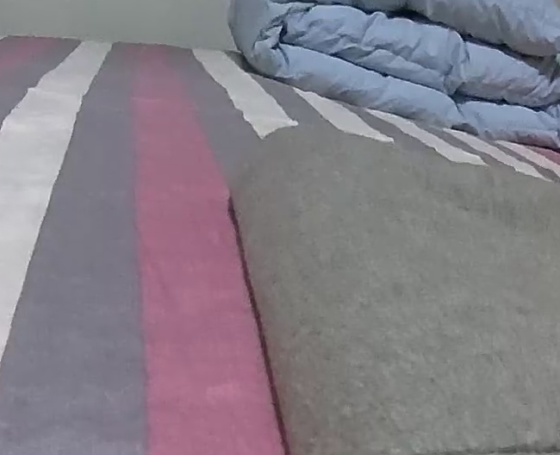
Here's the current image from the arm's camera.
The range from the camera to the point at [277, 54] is 88 centimetres.
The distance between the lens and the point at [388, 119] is 83 centimetres.
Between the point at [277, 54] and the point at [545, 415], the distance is 79 centimetres.
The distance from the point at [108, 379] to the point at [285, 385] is 6 centimetres.
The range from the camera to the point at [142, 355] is 21 centimetres.
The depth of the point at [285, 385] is 18 centimetres.
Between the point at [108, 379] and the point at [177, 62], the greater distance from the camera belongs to the point at [177, 62].
